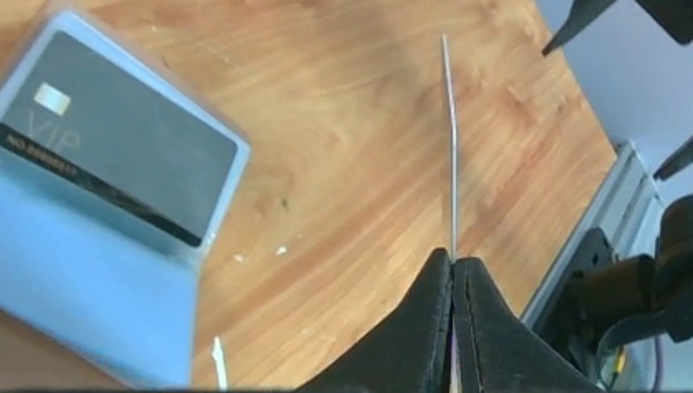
<question>Let me know the depth of the point at [141, 347]. Answer in a sentence.</question>
<answer>From the viewpoint of this photo, the point at [141, 347] is 10.1 in away.</answer>
<question>How far from the camera would you say the point at [344, 143] is? Answer in a sentence.</question>
<answer>The estimated depth of the point at [344, 143] from the camera is 16.5 in.</answer>
<question>Tell me the distance between the camera and the point at [342, 211]. Answer in a sentence.</question>
<answer>Measured from the camera, the point at [342, 211] is 15.6 in away.</answer>
